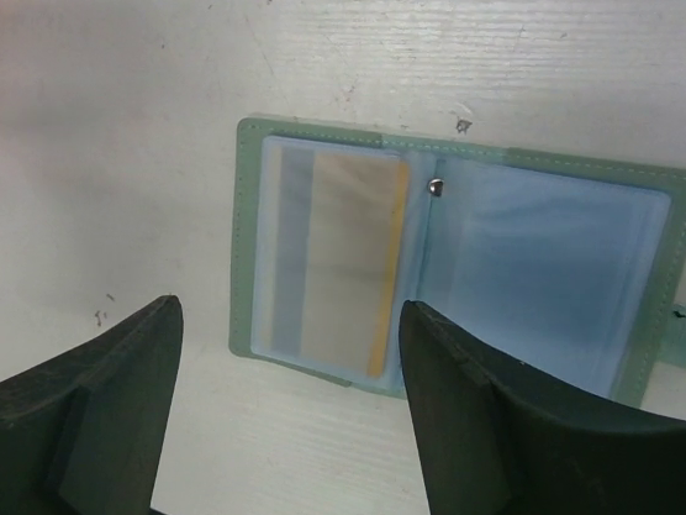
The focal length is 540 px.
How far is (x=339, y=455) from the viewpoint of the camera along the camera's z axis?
0.794 ft

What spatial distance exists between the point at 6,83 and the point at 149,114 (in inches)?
3.41

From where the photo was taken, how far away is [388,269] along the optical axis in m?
0.206

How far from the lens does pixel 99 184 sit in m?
0.245

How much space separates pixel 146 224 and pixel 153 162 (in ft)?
0.097

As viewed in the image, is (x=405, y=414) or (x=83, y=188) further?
(x=83, y=188)

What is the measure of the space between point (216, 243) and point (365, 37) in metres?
0.106

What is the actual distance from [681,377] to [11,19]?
313 mm

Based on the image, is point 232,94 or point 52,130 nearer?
point 232,94

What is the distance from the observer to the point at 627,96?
0.562ft

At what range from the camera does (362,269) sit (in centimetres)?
21.0

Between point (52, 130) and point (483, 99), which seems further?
point (52, 130)

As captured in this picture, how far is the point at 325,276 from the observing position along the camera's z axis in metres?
0.217

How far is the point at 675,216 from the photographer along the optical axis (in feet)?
0.568

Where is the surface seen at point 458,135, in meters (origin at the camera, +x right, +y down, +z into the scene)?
(0.040, -0.043, 0.191)

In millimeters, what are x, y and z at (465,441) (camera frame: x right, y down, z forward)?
(21, 31, 94)

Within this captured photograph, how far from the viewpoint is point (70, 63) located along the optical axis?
232 millimetres

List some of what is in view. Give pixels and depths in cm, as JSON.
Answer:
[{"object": "tan-gold card", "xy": [352, 258], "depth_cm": 21.1}, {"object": "grey-green card holder", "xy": [244, 258], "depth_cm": 22.9}]
